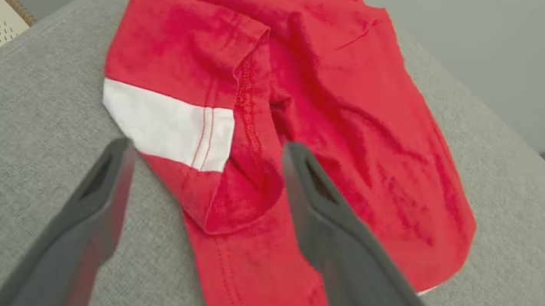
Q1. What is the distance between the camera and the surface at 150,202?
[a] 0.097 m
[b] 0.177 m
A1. [b] 0.177 m

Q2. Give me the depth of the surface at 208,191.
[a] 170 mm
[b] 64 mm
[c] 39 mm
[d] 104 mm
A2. [a] 170 mm

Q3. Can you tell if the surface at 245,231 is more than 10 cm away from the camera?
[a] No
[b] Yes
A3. [b] Yes

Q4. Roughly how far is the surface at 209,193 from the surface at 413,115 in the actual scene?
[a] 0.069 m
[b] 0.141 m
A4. [b] 0.141 m

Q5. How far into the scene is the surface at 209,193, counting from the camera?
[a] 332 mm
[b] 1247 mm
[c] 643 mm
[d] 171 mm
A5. [d] 171 mm

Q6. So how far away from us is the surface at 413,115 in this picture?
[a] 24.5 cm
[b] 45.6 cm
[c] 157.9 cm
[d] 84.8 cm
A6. [a] 24.5 cm

